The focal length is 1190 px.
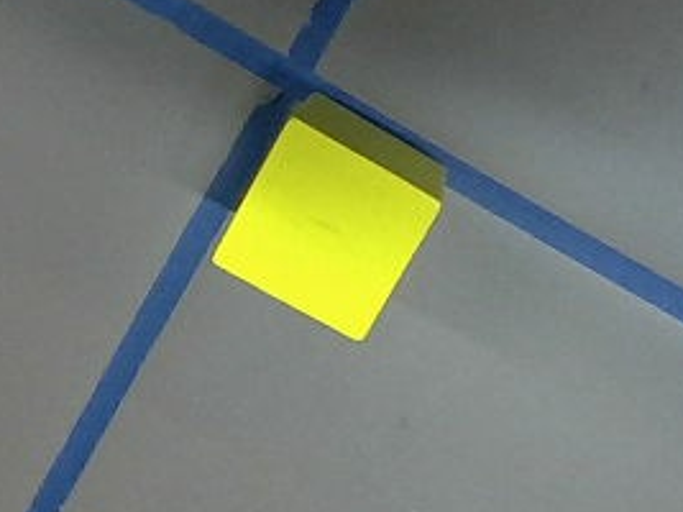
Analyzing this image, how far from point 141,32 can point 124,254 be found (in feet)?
0.24

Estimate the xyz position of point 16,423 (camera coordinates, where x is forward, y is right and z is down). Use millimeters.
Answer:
(422, -109, 56)

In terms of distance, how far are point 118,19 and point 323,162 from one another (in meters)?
0.10

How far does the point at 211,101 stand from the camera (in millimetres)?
386

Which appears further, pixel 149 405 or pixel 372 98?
pixel 149 405

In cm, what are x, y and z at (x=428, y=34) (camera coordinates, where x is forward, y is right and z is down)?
(37.3, 2.7, -7.0)

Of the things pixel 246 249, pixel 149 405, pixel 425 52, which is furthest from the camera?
pixel 149 405

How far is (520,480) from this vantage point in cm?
40.9

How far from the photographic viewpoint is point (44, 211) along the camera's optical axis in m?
0.40

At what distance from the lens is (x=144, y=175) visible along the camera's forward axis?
39.5 cm

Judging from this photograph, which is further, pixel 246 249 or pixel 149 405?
pixel 149 405

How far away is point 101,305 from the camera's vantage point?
408 mm

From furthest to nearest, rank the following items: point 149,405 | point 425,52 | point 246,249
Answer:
point 149,405 > point 425,52 > point 246,249

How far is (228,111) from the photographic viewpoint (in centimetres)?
38.6

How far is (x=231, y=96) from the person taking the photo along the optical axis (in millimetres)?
385

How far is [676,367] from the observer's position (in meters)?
0.39

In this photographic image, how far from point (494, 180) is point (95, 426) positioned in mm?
159

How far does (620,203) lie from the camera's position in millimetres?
381

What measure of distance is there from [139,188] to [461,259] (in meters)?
0.11

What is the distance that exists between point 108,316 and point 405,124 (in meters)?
0.12

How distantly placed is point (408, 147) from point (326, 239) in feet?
0.18

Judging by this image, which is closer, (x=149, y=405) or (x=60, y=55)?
(x=60, y=55)

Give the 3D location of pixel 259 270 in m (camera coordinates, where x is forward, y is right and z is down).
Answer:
(0.343, -0.023, 0.004)
